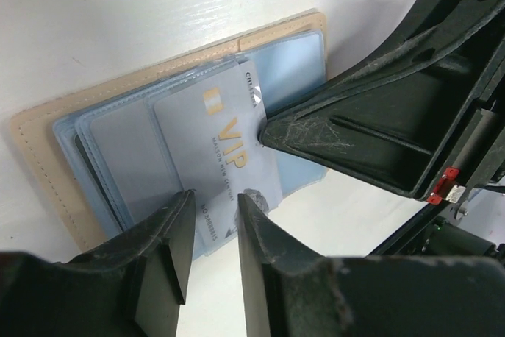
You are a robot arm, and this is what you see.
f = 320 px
Operator: If I flick the beige card holder seen at (x=32, y=121) sideways toward whichever left-or-right border of the image is closest, does it go right or left?
Robot: left
Operator: Panning which way, right or left, would bring the beige card holder seen at (x=32, y=121) through the centre of the view before it exits?
Robot: left
